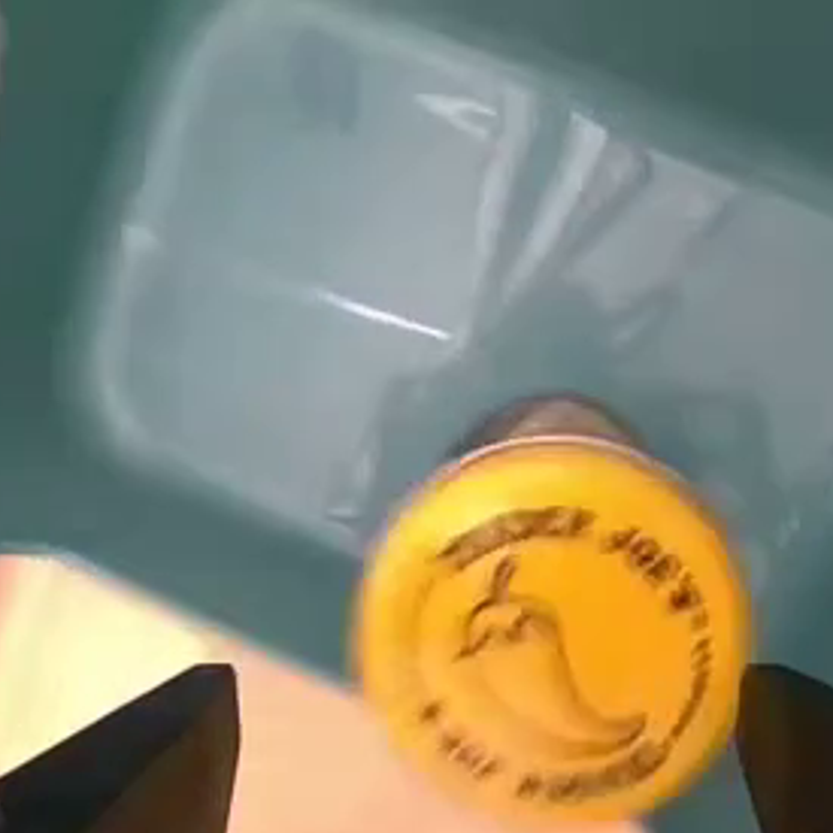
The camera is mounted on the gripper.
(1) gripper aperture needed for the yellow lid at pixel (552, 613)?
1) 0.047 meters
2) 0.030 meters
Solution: 1
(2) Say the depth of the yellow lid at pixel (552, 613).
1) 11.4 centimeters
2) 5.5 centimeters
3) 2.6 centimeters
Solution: 1
